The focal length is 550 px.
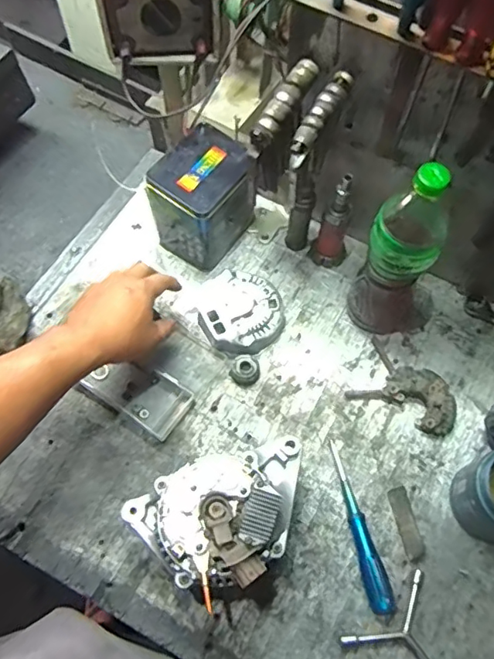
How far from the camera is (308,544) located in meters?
0.63

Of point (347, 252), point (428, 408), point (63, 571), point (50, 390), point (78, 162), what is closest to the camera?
point (50, 390)

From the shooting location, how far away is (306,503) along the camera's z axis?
2.121 ft

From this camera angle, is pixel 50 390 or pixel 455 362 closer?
pixel 50 390

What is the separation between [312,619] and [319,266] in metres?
0.46

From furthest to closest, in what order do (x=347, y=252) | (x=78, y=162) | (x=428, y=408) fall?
(x=78, y=162)
(x=347, y=252)
(x=428, y=408)

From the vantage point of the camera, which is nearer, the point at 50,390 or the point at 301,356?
the point at 50,390

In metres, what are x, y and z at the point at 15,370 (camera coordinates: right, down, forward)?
(-0.211, 0.038, 0.508)

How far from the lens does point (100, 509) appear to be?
638 millimetres

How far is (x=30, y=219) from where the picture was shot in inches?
34.32

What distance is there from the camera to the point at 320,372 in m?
0.72

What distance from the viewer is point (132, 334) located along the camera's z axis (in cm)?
59.4

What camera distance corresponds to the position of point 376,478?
0.66 meters

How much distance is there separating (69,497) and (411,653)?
0.42 meters

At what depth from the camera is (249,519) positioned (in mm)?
486

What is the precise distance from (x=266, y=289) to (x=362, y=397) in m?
0.19

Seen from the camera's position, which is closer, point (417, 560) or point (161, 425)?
point (417, 560)

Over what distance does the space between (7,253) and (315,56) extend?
518 mm

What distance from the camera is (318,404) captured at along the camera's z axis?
2.302 feet

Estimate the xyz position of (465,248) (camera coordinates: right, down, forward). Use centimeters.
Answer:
(27.9, -10.3, 69.2)

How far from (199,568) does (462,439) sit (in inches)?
15.27

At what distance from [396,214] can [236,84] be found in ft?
2.23

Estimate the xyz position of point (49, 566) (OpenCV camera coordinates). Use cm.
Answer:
(-22.1, 26.6, 61.3)
